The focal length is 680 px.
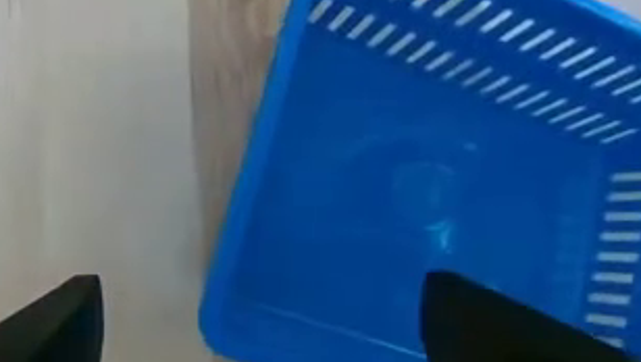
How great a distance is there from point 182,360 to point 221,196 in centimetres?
5.0

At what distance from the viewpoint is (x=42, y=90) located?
185 mm

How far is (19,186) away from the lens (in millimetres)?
179

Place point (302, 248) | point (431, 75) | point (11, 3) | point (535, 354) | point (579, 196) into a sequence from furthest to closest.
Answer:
point (579, 196), point (431, 75), point (302, 248), point (11, 3), point (535, 354)

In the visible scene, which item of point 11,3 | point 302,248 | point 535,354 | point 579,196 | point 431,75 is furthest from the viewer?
point 579,196

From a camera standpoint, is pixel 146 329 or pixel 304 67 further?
pixel 304 67

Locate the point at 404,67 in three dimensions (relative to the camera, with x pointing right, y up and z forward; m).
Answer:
(0.026, 0.037, 0.231)

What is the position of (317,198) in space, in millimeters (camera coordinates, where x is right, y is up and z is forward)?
(-2, -6, 215)

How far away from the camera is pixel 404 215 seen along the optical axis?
0.739ft

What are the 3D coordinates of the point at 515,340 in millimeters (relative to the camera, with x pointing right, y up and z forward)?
(22, -19, 84)

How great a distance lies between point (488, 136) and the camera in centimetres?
24.1

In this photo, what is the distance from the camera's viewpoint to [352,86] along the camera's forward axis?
224 millimetres

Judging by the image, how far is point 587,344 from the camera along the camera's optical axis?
0.275 ft

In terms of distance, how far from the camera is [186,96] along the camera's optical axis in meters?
0.203

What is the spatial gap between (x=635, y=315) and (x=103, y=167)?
177 mm

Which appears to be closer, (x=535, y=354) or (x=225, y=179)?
(x=535, y=354)

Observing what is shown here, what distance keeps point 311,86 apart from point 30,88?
0.087m

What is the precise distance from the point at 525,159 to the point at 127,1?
0.144m

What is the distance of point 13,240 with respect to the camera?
17.7 centimetres

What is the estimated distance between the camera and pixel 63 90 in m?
0.187

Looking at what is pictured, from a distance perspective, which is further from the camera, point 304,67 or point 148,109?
point 304,67

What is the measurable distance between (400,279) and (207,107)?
0.083 meters

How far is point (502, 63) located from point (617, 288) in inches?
3.45
